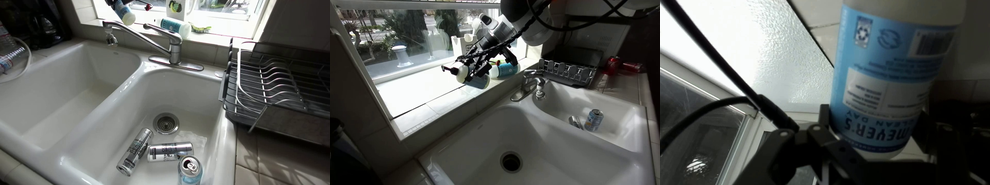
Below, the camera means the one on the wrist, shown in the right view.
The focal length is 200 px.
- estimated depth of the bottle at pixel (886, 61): 0.102 m
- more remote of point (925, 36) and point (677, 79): point (677, 79)
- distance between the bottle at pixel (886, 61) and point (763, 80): 0.313 m
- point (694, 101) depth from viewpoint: 0.457 m
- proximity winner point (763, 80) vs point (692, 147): point (763, 80)
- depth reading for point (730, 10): 0.230 m
